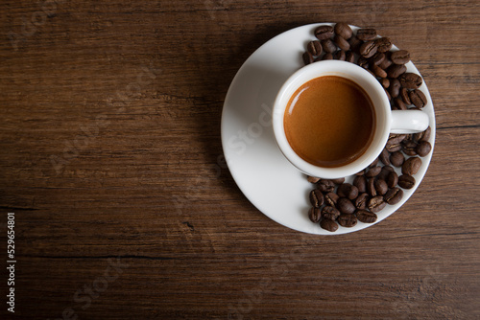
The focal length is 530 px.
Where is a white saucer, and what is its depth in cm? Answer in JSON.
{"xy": [260, 140], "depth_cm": 32.5}
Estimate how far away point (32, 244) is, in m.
0.37
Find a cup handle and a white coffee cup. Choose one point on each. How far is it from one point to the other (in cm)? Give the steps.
Cup handle: at (409, 121), depth ≈ 28.5 cm
White coffee cup: at (380, 112), depth ≈ 29.2 cm
Offset across the image ≈ 1.5 cm
Depth offset = 29.2 - 28.5 = 0.7 cm
Distance = √(offset across the image² + depth offset²) = √(1.5² + 0.7²) = 1.7 cm
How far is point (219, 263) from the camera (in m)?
0.36
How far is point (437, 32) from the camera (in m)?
0.35
